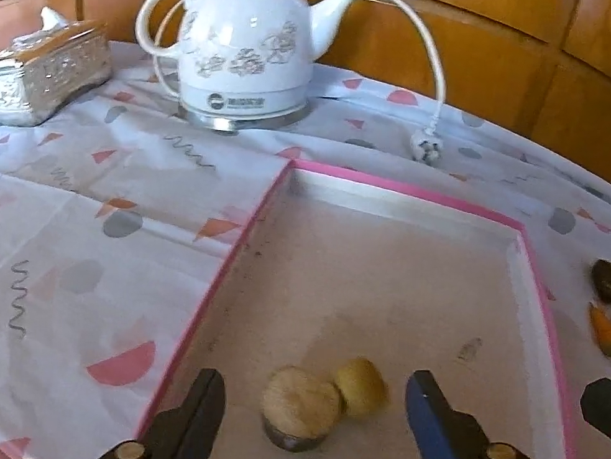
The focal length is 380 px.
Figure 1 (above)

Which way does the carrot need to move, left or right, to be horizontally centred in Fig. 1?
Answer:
Left.
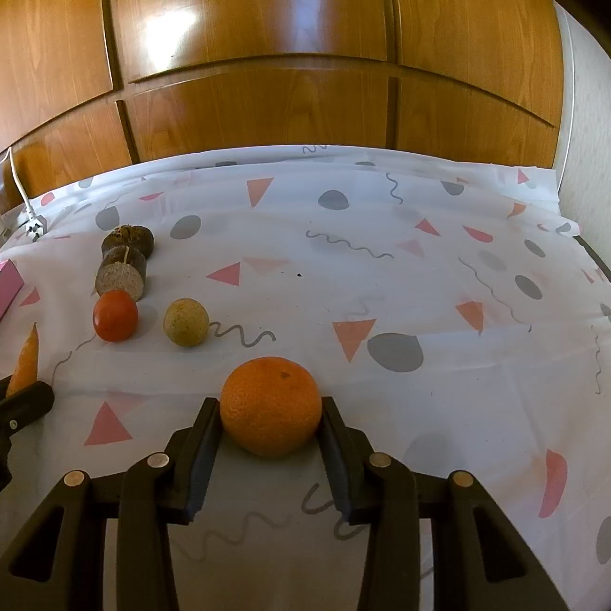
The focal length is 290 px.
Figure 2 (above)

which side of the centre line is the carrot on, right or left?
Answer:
Left.
